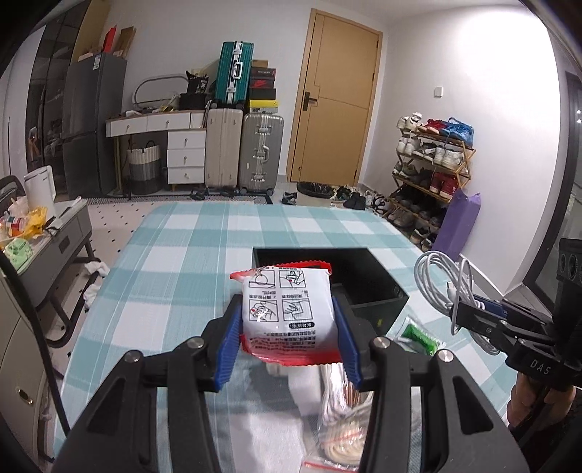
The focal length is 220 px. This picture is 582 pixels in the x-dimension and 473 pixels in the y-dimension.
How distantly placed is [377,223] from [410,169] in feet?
4.378

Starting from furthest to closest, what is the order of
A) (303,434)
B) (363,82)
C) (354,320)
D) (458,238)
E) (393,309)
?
1. (363,82)
2. (458,238)
3. (393,309)
4. (303,434)
5. (354,320)

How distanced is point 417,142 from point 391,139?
714 millimetres

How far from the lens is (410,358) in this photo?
0.230ft

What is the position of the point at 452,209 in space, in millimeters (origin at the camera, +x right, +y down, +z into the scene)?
(1068, -213, 1173)

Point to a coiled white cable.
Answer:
(440, 277)

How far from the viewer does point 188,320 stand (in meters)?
0.254

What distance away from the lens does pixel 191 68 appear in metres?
1.525

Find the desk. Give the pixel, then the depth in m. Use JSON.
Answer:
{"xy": [175, 255], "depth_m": 0.364}

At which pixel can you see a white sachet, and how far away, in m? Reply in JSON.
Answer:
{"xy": [287, 309], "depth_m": 0.103}

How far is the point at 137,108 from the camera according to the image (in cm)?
154.9

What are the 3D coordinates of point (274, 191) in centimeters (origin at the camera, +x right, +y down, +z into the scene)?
(-14.8, -49.3, 214.0)

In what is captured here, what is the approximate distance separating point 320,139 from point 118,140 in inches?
84.28

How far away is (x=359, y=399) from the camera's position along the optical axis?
0.154 metres

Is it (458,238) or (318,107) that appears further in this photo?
(318,107)

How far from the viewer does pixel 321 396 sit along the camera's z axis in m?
0.163

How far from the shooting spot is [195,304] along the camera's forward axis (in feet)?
0.915

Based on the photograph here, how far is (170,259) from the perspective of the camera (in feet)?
1.161

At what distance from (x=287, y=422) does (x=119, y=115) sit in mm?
2368

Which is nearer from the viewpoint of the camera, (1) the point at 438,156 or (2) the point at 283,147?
(1) the point at 438,156
